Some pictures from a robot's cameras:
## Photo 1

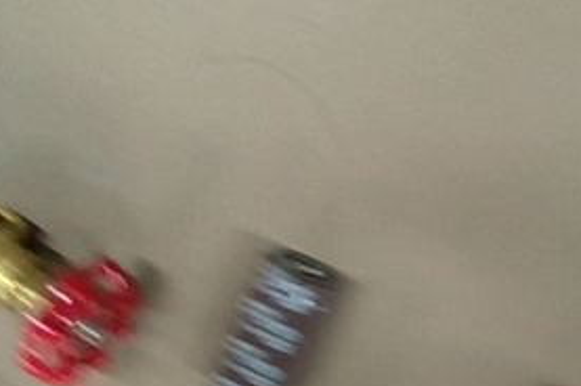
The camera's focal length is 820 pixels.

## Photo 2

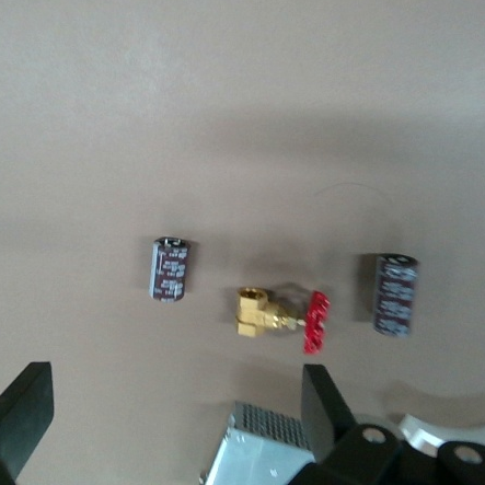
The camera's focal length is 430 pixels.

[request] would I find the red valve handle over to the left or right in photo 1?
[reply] left
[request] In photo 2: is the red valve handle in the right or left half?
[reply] right
